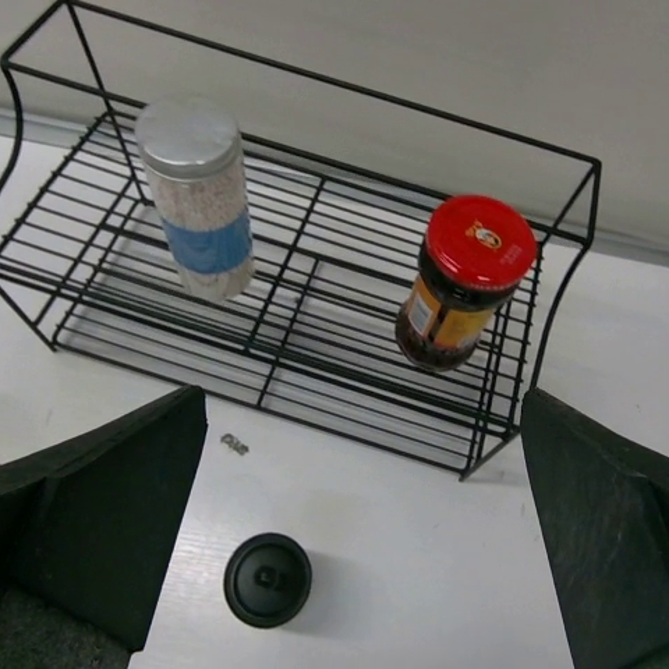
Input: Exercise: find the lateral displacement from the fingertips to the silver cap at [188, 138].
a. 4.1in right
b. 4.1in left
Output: b
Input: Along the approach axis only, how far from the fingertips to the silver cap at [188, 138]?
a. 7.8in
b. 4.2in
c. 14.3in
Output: a
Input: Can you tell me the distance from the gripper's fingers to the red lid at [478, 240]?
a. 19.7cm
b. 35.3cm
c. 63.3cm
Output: a
